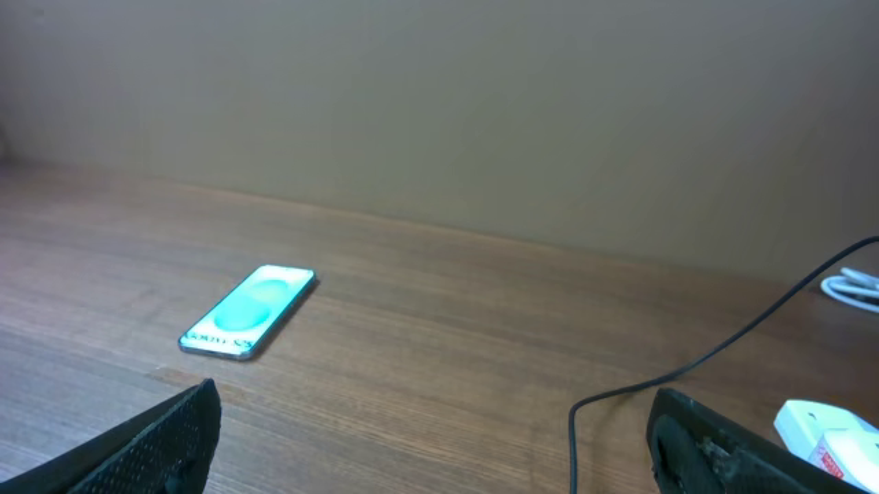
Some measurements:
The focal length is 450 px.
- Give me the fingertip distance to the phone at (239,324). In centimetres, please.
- around 35.5 centimetres
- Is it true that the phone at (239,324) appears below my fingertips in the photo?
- no
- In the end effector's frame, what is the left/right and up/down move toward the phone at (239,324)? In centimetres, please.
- 17.8 centimetres left, 16.0 centimetres down
